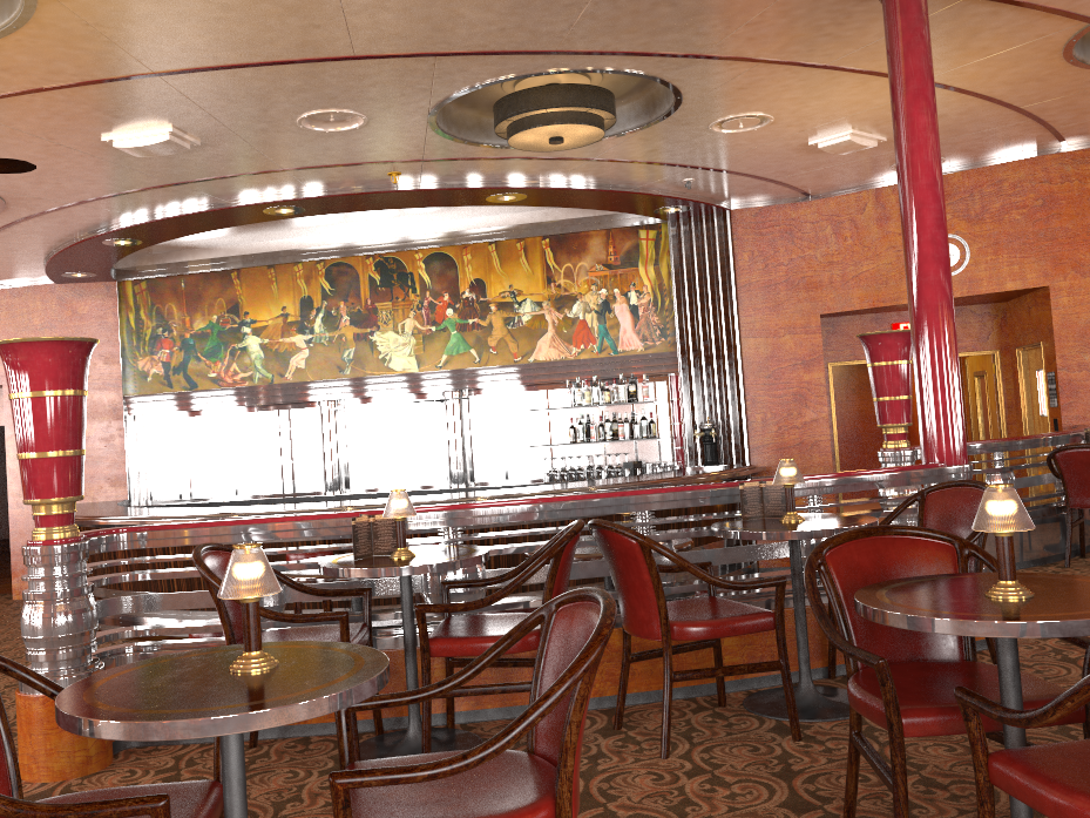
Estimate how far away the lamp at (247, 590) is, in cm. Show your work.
Edge pixels: (249, 543), (249, 676)
True size ~ 27.4 cm
Apparent size = 676 - 543 = 133 px
Focal length ~ 1040 px
Distance = focal length * true size / apparent size = 1040 * 27.4 / 133 = 214.3 cm
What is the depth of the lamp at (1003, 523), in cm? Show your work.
Edge pixels: (994, 476), (1020, 603)
True size ~ 29.3 cm
Apparent size = sqrt((1020 - 994)**2 + (603 - 476)**2) = 130 px
Distance = focal length * true size / apparent size = 1040 * 29.3 / 130 = 234.4 cm
